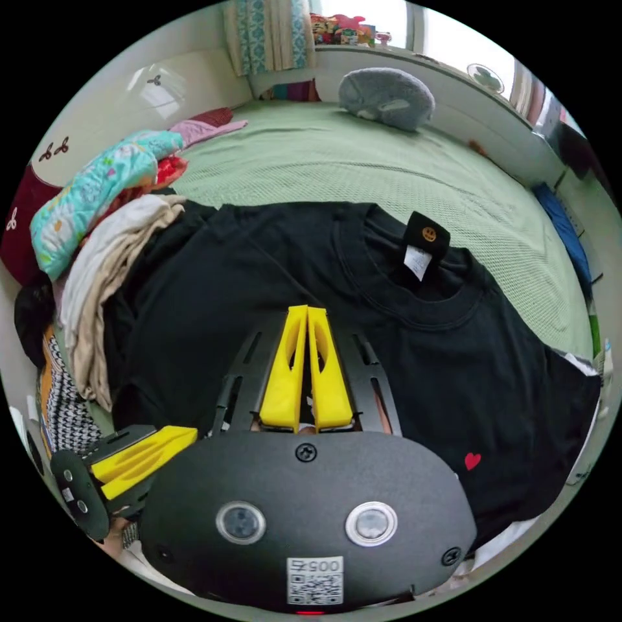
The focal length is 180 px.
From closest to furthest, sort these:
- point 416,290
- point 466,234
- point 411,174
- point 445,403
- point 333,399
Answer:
point 333,399
point 445,403
point 416,290
point 466,234
point 411,174

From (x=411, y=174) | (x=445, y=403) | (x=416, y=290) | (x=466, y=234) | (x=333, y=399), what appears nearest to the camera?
(x=333, y=399)

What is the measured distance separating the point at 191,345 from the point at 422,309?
0.750ft

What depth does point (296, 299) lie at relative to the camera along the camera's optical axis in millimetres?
168

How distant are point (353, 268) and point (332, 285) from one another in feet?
0.095

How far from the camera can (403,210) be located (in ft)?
0.699

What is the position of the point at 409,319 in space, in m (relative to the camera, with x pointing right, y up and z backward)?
(0.094, -0.005, -0.159)

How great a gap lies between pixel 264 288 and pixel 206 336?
72 millimetres

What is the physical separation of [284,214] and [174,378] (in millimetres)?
221

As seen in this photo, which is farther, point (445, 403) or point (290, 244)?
point (290, 244)

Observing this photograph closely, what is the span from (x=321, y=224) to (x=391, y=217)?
0.090 m

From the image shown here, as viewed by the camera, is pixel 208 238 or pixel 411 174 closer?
pixel 208 238

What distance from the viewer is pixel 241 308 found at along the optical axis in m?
0.161

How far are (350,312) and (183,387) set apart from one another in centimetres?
17.8

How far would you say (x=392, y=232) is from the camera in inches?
7.25

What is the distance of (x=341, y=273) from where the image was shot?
17.6 centimetres

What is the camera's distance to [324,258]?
0.181m

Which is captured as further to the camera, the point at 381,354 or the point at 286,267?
the point at 286,267

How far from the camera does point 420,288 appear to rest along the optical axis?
16.7 cm

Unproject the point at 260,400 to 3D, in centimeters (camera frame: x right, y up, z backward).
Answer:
(-2.0, -3.3, -6.4)

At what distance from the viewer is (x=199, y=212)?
0.202m

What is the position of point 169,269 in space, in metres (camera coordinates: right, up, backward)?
(-0.168, 0.053, -0.168)

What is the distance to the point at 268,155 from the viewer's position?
28.9cm
